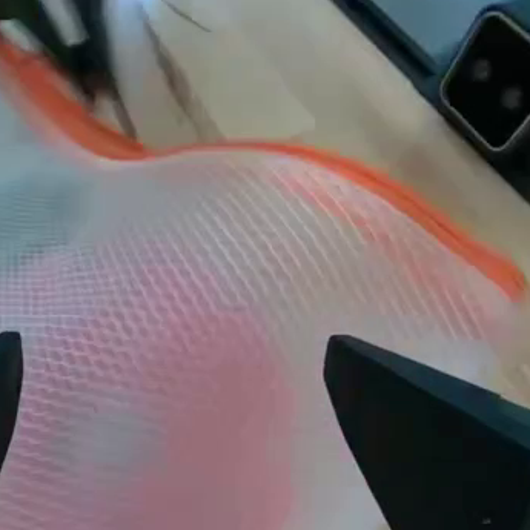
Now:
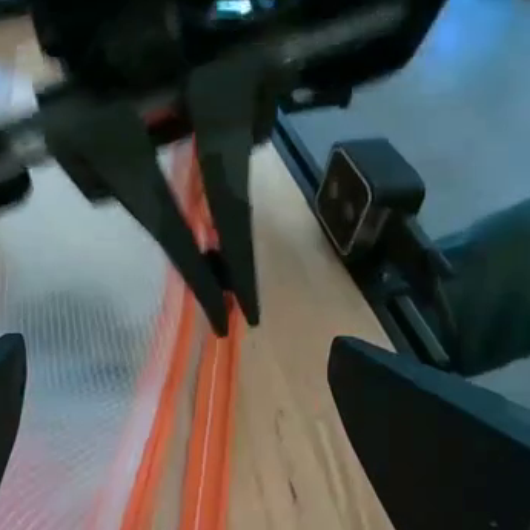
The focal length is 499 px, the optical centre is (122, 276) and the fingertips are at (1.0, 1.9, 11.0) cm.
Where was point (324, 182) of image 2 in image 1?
[461, 59]
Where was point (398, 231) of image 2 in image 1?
out of view
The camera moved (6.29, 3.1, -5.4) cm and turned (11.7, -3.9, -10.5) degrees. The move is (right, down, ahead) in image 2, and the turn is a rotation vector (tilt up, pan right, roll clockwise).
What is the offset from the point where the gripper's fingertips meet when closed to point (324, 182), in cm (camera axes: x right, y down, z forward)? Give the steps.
Same point in image 1: (461, 59)
Lens distortion: small
Corrected for the turn = (461, 59) rotated by (-11.7, 3.9, 10.5) degrees = (518, 230)
Disparity in x = 518 - 324 = 194 px
Pixels from centre = 518 - 122 = 396 px
Depth = (focal length * move right - pixels from centre * move ahead) / disparity = (499 * 6.29 - 396 * (-5.4)) / 194 = (3138.71 - (-2138.4)) / 194 = 5277.11 / 194 = 27.2 cm
Right of the camera = (x - centre x) * depth / focal length = (324 - 122) * 27.2 / 499 = 11.0 cm
Down from the camera = (y - centre y) * depth / focal length = (182 - 276) * 27.2 / 499 = -5.1 cm
From the fingertips = (right, down, depth) - fingertips = (11.0, -5.1, 27.2) - (1.0, 1.9, 11.0) = (10.0, -7.0, 16.2) cm
Is that point where the fingertips would close? no
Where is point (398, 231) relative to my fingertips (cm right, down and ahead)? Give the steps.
Same point in image 1: out of view, so can't triangulate
Estimated depth: about 23.4 cm
Right of the camera: about 13.1 cm
Down from the camera: about -2.1 cm
From the fingertips = (right, down, depth) - fingertips = (13.1, -2.1, 23.4) - (1.0, 1.9, 11.0) = (12.1, -4.0, 12.4) cm
Is that point where the fingertips would close? no
